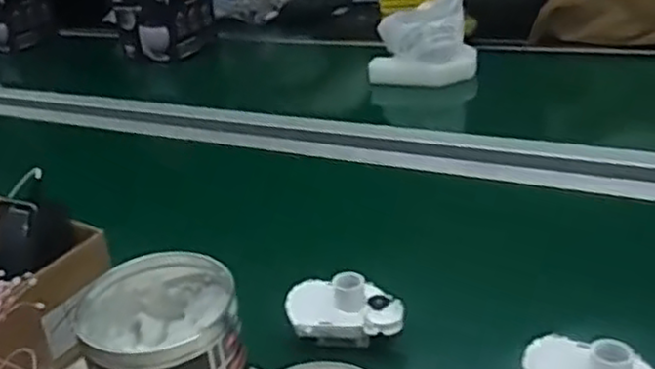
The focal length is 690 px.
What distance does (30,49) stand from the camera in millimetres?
1790

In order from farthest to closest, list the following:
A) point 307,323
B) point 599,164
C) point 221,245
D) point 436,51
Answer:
1. point 221,245
2. point 436,51
3. point 599,164
4. point 307,323

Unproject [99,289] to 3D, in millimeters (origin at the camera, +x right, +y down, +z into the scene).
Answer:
(-193, 89, 572)

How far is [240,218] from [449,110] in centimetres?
47.7

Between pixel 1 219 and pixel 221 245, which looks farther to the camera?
pixel 221 245

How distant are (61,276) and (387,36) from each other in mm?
820

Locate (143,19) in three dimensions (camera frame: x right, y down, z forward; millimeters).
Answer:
(-415, -374, 1500)

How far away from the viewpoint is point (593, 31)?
124.2 centimetres

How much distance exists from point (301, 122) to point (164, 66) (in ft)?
1.729

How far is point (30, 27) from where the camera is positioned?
1784 millimetres

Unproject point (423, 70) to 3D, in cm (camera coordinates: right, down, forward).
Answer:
(16.0, -19.6, 119.8)

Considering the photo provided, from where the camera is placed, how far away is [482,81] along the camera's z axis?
4.123 ft

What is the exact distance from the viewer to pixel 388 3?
4.576 feet

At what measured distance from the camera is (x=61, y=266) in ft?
1.907

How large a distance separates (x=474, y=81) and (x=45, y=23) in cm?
122.2

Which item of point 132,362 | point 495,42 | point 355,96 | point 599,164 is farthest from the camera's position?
point 355,96

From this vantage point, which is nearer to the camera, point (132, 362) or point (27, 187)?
point (132, 362)

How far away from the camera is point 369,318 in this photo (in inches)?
24.40

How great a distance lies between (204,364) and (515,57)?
2.992 feet

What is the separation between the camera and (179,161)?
141.7 cm

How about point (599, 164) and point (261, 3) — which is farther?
point (261, 3)

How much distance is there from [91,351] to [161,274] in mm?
106

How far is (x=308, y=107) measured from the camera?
6.157 feet
